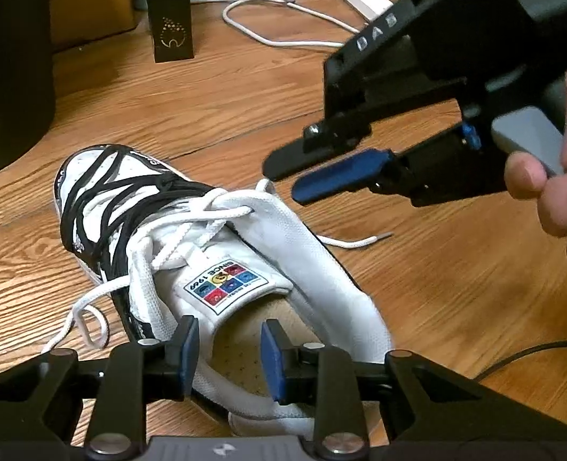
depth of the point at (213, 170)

34.4 cm

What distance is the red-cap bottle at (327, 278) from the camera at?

Not in view

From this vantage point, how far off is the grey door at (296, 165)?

Not in the image

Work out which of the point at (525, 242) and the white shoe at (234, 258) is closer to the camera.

The white shoe at (234, 258)

